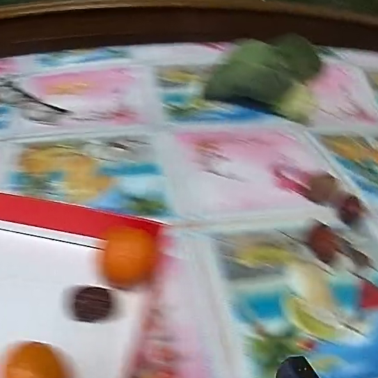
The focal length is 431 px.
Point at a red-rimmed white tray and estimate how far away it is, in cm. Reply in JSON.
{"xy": [2, 202], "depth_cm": 25.4}
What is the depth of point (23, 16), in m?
1.030
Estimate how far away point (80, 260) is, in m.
0.247
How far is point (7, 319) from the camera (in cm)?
21.2
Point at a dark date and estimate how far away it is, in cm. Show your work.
Position in the image: (93, 304)
Opposite edges: (65, 304), (117, 304)
Size in pixels = 117 - 65 = 52 px
Actual size ≈ 2.6 cm
Depth = focal length × actual size / size in pixels = 431 × 2.6 / 52 = 21.6 cm
